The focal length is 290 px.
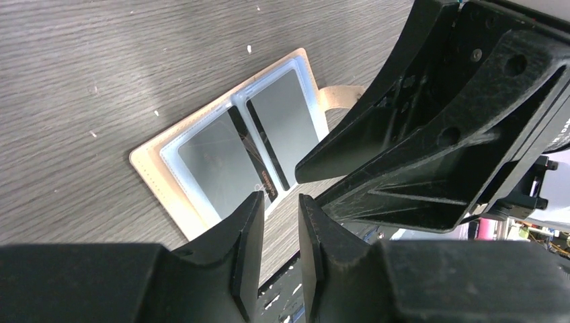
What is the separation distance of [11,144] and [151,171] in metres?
0.062

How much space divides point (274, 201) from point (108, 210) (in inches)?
4.80

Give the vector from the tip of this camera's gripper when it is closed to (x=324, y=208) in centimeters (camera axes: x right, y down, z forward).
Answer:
(2.4, 0.5, 0.2)

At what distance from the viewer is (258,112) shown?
0.214 meters

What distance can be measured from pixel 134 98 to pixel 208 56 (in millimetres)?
54

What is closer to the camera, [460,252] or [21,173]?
[460,252]

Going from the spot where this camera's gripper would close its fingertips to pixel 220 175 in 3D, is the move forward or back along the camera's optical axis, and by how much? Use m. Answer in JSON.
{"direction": "forward", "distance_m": 0.054}

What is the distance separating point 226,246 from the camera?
0.254 ft

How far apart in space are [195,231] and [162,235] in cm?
2.1

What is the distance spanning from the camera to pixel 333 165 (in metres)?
0.176

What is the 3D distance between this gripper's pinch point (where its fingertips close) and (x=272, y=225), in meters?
0.112

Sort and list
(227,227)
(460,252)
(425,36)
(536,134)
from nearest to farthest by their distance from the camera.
(460,252) → (227,227) → (536,134) → (425,36)

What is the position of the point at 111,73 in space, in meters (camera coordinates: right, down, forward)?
(-0.091, -0.047, 0.150)

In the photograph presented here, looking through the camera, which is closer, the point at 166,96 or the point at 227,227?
the point at 227,227

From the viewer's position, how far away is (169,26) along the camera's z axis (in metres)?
0.166

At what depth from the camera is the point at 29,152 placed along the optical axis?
133 millimetres

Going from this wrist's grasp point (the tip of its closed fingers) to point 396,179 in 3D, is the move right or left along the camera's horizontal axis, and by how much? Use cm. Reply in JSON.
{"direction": "right", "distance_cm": 6.0}

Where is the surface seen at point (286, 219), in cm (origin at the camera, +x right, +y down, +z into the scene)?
(0.2, 5.2, 26.6)

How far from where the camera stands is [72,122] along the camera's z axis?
143 mm

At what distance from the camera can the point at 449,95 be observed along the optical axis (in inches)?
5.77

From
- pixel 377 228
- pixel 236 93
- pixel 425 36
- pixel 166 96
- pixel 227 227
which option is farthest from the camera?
pixel 377 228

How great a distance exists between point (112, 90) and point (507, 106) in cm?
17.9

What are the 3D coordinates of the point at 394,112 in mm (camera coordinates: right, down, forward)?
(61, -27, 160)

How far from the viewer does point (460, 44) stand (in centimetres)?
13.5

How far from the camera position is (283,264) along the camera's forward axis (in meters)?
0.277

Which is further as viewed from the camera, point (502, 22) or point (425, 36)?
point (425, 36)

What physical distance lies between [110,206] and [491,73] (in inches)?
7.58
